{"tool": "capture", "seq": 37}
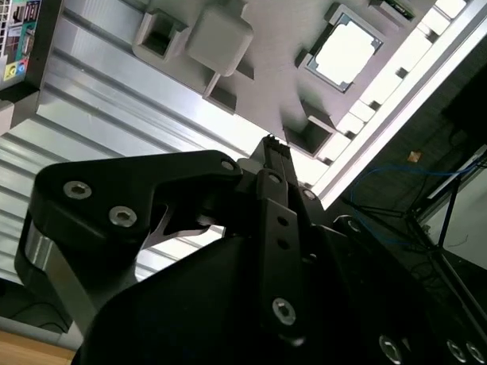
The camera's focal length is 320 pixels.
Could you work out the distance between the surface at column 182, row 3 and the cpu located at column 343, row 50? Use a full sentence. The surface at column 182, row 3 and the cpu located at column 343, row 50 sit about 15.0cm from each other.
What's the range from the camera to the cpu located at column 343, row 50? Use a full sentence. In camera coordinates, the cpu located at column 343, row 50 has a depth of 28.1cm.
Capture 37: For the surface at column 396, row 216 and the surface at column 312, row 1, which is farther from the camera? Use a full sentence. Of the surface at column 396, row 216 and the surface at column 312, row 1, the more remote from the camera is the surface at column 396, row 216.
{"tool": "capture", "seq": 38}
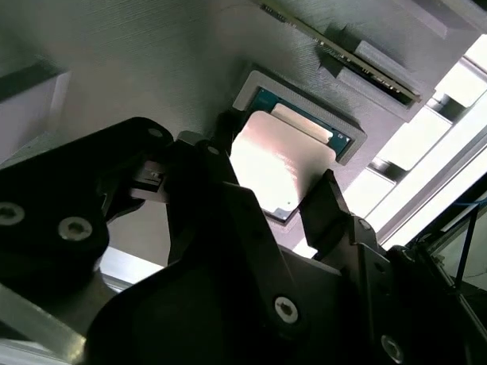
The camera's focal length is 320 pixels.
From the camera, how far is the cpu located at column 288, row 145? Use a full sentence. The distance between the lens and the cpu located at column 288, row 145 is 13.4cm.
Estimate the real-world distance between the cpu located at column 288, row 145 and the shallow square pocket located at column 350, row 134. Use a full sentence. The estimated distance from the shallow square pocket located at column 350, row 134 to the cpu located at column 288, row 145 is 2.7cm.
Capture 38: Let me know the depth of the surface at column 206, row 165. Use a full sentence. The image puts the surface at column 206, row 165 at a depth of 10.4cm.
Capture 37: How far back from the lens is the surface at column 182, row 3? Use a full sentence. The z-distance from the camera to the surface at column 182, row 3 is 27.5cm.
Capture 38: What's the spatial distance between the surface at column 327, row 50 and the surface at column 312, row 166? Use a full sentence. Measured point to point, the surface at column 327, row 50 and the surface at column 312, row 166 are 4.8cm apart.
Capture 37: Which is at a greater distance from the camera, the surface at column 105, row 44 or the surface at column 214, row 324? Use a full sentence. Of the two, the surface at column 105, row 44 and the surface at column 214, row 324, the farther is the surface at column 105, row 44.
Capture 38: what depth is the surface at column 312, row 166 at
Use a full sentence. The estimated depth of the surface at column 312, row 166 from the camera is 14.0cm.
